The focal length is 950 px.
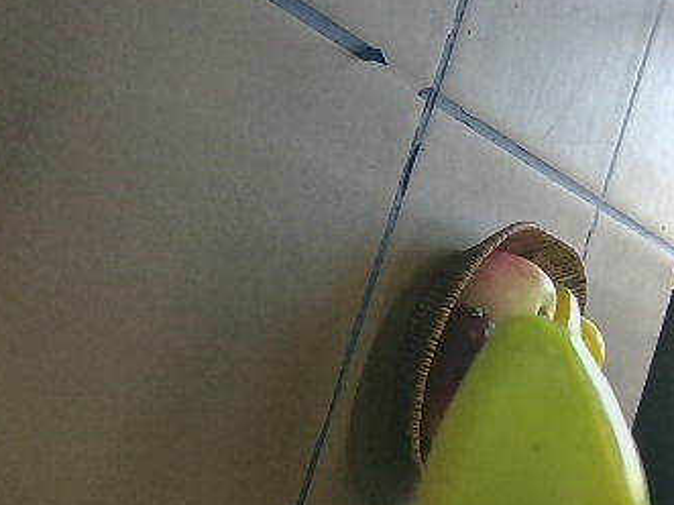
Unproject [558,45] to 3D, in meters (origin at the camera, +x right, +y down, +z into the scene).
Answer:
(0.194, -0.181, 0.808)

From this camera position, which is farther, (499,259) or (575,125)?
(575,125)

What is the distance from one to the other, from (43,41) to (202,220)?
0.140 metres

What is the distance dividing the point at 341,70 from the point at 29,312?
234 mm

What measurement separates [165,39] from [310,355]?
0.250 metres

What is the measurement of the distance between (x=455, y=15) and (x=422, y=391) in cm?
26.8

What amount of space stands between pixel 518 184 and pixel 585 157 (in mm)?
149

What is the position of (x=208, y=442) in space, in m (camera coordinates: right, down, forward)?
(-0.073, 0.110, 0.570)

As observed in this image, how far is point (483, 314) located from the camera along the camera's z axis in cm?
69.3

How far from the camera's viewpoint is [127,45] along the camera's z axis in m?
0.441

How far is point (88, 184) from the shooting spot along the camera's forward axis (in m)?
0.447

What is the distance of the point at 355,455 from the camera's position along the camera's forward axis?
710mm

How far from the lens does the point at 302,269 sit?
1.963ft

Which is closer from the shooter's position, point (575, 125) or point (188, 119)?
point (188, 119)

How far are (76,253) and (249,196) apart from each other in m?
0.115

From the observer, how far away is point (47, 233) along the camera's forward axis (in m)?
0.438

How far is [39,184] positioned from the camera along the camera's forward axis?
42.6 centimetres

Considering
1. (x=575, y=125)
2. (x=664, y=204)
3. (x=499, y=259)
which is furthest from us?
(x=664, y=204)

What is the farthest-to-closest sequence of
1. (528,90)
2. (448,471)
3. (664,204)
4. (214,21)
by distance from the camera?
(664,204) > (528,90) > (214,21) > (448,471)

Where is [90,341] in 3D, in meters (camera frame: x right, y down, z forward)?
(-0.118, 0.042, 0.476)

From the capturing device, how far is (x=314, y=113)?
0.564 m

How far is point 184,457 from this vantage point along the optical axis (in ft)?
1.827

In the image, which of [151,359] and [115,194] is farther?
[151,359]
